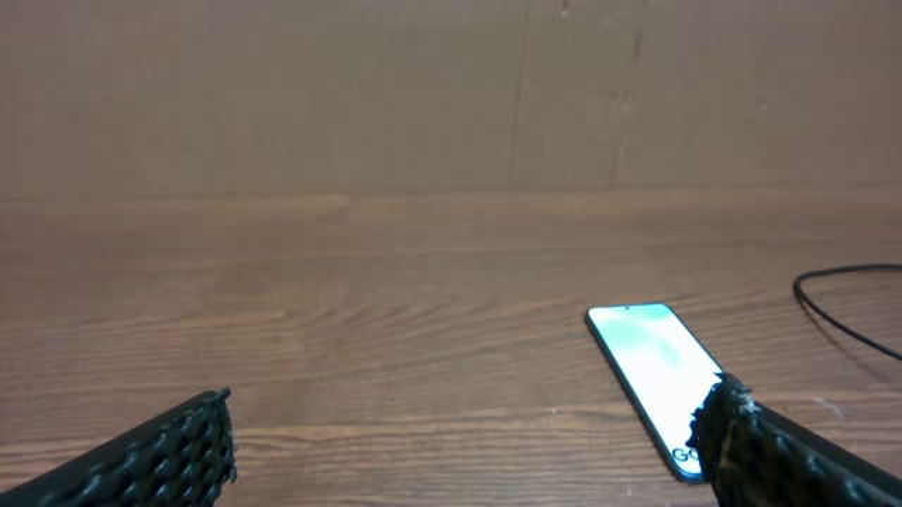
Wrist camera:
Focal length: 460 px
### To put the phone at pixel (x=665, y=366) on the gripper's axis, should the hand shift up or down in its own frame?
In the gripper's own frame, pointing straight at the phone at pixel (x=665, y=366) requires the gripper to move down.

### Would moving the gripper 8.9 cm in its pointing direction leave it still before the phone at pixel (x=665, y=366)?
Yes

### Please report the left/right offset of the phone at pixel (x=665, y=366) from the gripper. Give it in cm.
15.6 cm right to line up with the phone at pixel (x=665, y=366).

